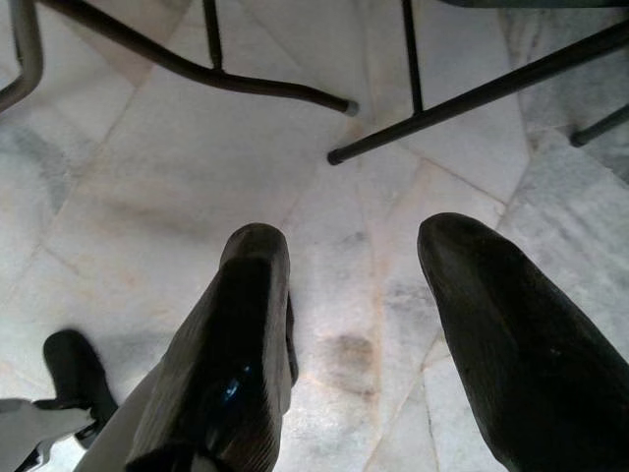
Point (x=402, y=126) is at a depth of 58.8 centimeters.
Measured point to point, point (x=85, y=290) and point (x=402, y=126) are 55.7 centimeters apart.
The distance between the lens and point (x=81, y=394) is 57.0 centimeters.
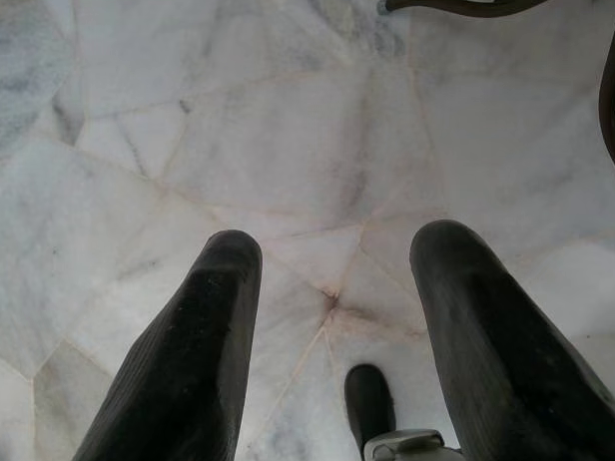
Point (x=216, y=239) is at a depth of 9.6 centimeters.
Measured point to point, point (x=216, y=239) and point (x=545, y=195) are 71.4 centimeters apart.
The distance between the lens and point (x=188, y=27) is 80.5 centimeters.
